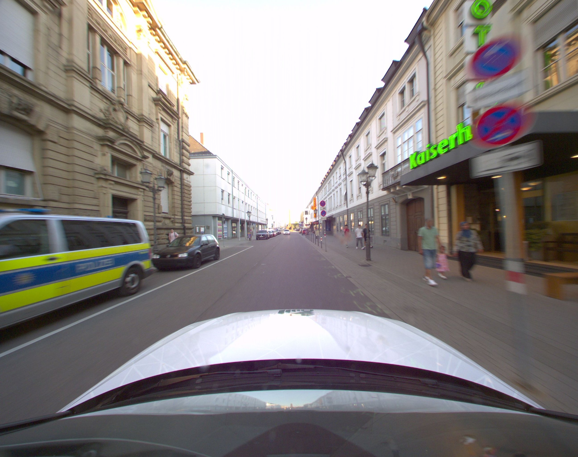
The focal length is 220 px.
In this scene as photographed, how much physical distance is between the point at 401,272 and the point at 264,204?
7421 cm

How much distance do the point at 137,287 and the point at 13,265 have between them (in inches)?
105

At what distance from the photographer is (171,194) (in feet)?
63.0

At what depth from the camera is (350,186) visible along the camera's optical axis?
26.4 m

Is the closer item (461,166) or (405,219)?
(461,166)

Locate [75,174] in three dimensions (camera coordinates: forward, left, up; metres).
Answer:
(10.25, 10.31, 2.44)

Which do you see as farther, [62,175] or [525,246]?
[62,175]

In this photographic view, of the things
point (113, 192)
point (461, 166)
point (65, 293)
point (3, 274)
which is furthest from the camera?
point (113, 192)

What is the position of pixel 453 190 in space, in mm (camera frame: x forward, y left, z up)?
(9601, -7132, 1621)

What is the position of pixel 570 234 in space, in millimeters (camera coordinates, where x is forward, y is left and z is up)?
(6431, -8255, -205)

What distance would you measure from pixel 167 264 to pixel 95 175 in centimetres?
724

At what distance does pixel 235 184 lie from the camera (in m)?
38.8

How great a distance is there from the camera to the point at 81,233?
4.33 metres

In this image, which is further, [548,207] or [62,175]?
[62,175]

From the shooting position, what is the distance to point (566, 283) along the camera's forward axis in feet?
16.8

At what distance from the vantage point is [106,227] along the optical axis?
15.7ft

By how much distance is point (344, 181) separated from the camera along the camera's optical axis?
95.7 feet

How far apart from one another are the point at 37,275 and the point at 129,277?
6.00 feet

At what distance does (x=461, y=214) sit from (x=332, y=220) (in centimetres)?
3917

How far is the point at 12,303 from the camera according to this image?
10.1 feet

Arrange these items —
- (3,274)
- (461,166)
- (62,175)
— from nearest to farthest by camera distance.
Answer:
(3,274) → (461,166) → (62,175)

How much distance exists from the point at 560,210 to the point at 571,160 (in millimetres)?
1483

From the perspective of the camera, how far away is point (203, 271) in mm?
8462
